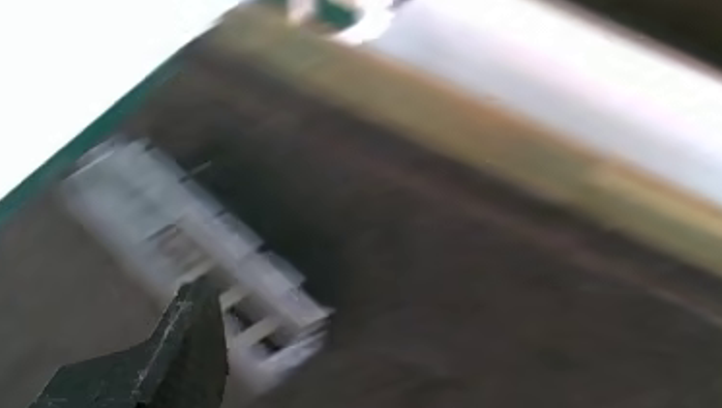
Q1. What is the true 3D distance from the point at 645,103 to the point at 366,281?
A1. 9.1 in

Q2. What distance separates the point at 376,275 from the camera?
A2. 15.7 in

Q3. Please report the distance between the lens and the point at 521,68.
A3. 21.2 in

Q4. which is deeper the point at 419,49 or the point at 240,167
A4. the point at 419,49

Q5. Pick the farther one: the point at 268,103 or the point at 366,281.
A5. the point at 268,103

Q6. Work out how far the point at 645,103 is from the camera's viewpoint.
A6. 20.1 in

